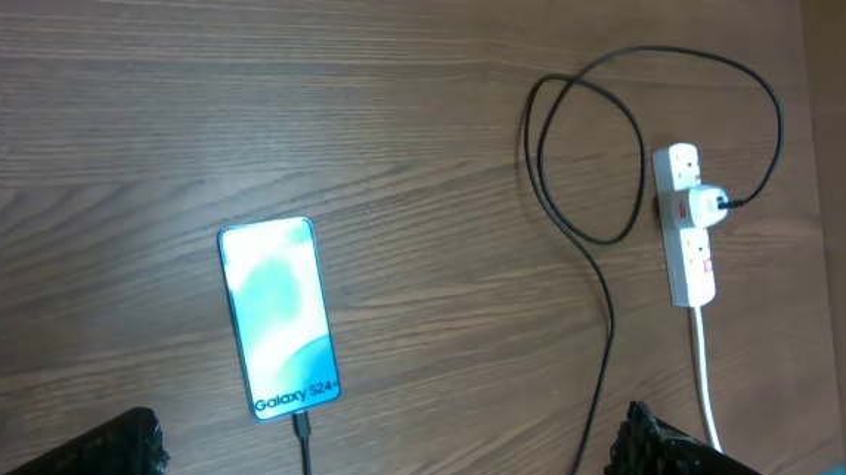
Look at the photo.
In photo terms, if a rope tied to the white adapter near (688, 199) is pulled leftwards, does the white adapter near (688, 199) move away from the centre or toward the centre?
[a] toward the centre
[b] away from the centre
=> a
If the phone near (269, 250) were moved to the other side of the white adapter near (688, 199), which way would it travel in the picture, right or left?
[a] right
[b] left
=> a
If an object sitting exactly at the photo's centre swapped places with the phone near (269, 250), which way would the phone near (269, 250) move, left or right?
[a] left
[b] right
=> b
